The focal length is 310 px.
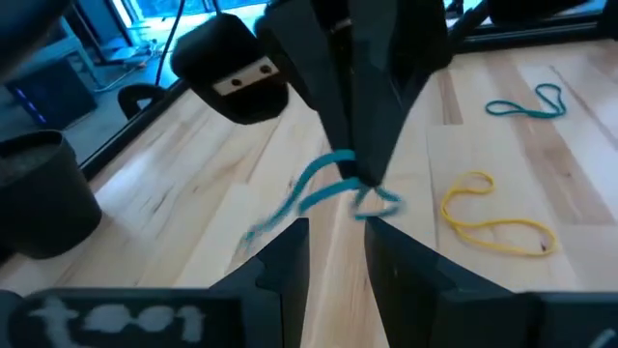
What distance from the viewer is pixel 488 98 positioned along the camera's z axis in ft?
1.330

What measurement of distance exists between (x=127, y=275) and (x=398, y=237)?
0.962 ft

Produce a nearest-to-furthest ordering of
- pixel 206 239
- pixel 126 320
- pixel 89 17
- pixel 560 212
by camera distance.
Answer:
pixel 126 320 → pixel 560 212 → pixel 206 239 → pixel 89 17

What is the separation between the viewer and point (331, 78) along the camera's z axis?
11.3 centimetres

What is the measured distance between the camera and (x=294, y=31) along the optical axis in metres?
0.123

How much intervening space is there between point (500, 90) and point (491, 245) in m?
0.264

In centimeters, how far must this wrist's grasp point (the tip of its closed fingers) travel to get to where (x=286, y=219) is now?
20.3

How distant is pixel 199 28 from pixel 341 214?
0.656ft

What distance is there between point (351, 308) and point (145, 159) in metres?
0.371

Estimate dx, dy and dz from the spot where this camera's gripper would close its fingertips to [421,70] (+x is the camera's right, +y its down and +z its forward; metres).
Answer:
(0.038, -0.066, 0.027)

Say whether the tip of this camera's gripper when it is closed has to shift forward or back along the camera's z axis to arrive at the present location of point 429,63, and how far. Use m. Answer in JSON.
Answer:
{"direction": "forward", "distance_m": 0.027}

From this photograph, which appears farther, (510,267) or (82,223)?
(82,223)

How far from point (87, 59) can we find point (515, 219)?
3.700 metres

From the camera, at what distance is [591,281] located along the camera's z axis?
0.688 ft

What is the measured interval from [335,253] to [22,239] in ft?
0.996

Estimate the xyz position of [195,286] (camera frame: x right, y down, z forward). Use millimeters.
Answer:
(-100, 94, 269)

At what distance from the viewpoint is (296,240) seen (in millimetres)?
85

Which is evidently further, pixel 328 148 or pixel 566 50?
pixel 566 50

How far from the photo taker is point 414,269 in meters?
0.068

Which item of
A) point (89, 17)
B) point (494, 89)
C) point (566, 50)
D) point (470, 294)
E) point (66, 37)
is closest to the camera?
point (470, 294)

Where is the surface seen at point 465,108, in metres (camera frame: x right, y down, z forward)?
(0.198, -0.087, 0.397)

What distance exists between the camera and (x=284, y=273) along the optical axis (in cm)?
6.6

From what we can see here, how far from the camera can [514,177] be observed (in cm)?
29.3

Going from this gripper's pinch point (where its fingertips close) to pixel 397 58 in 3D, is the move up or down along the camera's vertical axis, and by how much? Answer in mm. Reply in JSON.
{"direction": "up", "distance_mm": 65}

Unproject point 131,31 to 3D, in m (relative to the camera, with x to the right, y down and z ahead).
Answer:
(-2.102, -1.706, 3.629)

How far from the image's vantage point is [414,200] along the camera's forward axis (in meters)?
0.296

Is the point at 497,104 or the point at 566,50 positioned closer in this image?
the point at 497,104
